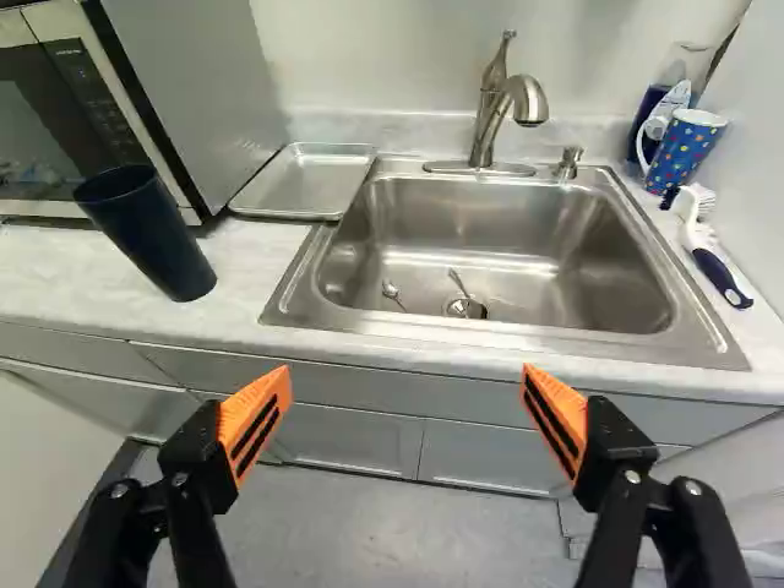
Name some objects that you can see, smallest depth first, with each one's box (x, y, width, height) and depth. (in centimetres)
- dark blue cup: [74, 164, 143, 137], 31.3 cm
- blue polka dot mug: [641, 109, 88, 88], 50.7 cm
- dish brush: [674, 183, 79, 127], 51.7 cm
- clear plastic bottle: [626, 42, 89, 125], 53.5 cm
- metal faucet: [423, 31, 126, 145], 55.1 cm
- metal tray: [229, 143, 147, 79], 65.4 cm
- metal spoon: [381, 279, 27, 33], 71.4 cm
- stainless steel sink: [261, 158, 487, 212], 74.6 cm

